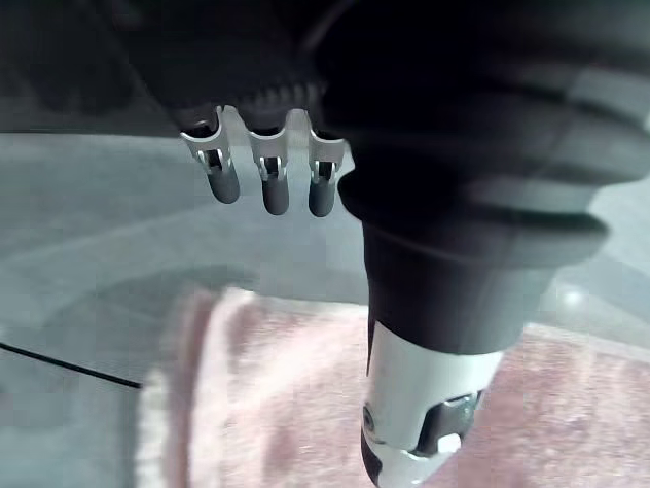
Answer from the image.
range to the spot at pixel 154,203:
24.5 cm.
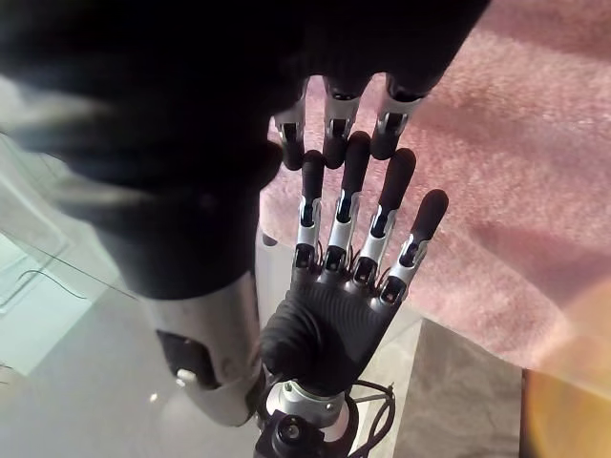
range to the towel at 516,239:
22.6 cm.
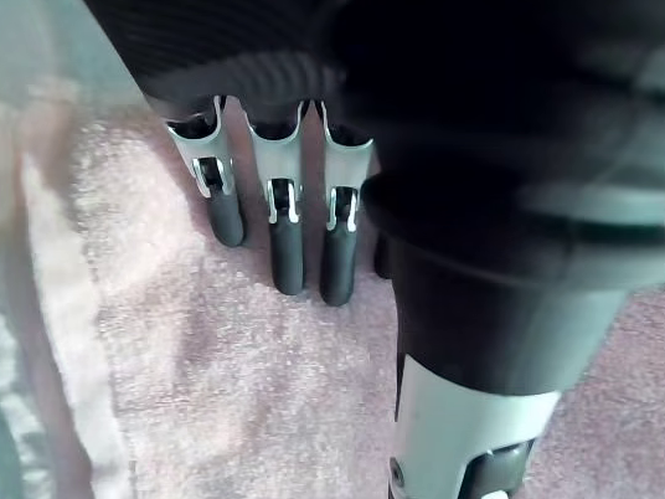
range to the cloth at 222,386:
15.6 cm.
